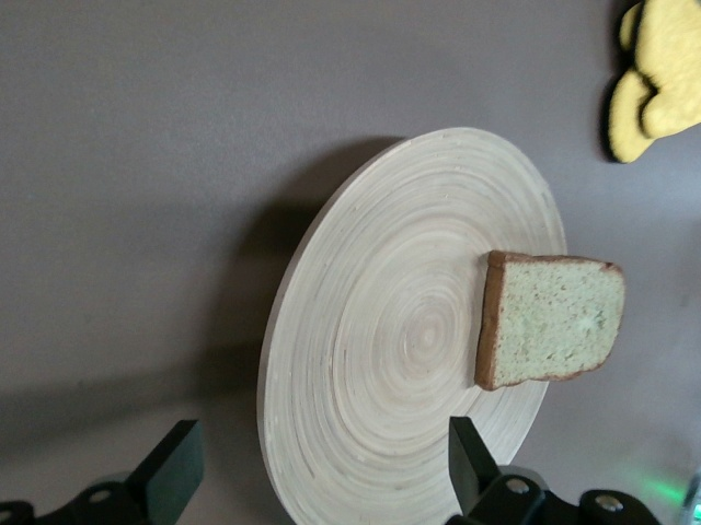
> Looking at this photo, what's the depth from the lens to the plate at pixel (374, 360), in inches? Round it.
12 in
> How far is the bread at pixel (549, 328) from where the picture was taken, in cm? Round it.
36 cm
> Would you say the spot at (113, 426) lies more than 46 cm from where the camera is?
no
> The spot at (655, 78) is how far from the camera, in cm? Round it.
46 cm
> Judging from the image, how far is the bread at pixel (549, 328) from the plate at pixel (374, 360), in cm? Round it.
17 cm
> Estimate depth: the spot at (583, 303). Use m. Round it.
0.37 m
